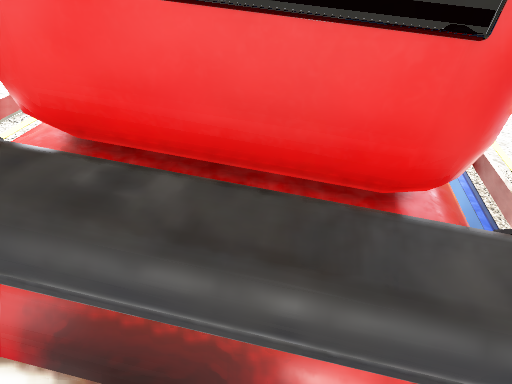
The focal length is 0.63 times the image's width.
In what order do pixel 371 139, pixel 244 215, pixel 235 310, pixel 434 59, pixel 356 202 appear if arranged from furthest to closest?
pixel 356 202, pixel 371 139, pixel 434 59, pixel 244 215, pixel 235 310

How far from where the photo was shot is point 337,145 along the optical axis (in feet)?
2.35

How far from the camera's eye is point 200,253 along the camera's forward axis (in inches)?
5.39

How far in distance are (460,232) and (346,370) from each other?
19.80 inches

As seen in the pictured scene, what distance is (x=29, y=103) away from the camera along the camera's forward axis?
839 millimetres

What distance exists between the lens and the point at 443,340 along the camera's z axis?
0.400 feet

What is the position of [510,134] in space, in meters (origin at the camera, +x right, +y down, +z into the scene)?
(2.457, -0.555, 3.156)

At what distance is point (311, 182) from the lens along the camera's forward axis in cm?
95.0

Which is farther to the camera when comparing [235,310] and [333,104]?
[333,104]

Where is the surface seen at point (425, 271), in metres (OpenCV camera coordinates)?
(0.072, 0.034, 0.138)

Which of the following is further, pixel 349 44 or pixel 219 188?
pixel 349 44

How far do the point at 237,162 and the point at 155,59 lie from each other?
1.043 feet

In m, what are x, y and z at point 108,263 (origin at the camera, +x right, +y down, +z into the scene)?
(-0.061, 0.030, 0.136)

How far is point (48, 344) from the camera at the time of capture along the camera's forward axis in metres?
0.61

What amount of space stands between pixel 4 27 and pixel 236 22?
1.696 feet

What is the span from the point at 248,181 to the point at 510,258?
2.607 ft

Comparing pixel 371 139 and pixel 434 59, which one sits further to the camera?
pixel 371 139

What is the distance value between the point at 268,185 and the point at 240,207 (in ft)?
2.50

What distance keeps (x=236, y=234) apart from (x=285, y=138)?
0.61m

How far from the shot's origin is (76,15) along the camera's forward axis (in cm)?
65.5

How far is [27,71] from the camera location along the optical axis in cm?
75.4

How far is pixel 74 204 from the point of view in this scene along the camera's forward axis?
0.15 meters

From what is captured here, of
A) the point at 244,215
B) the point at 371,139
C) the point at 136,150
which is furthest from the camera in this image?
the point at 136,150
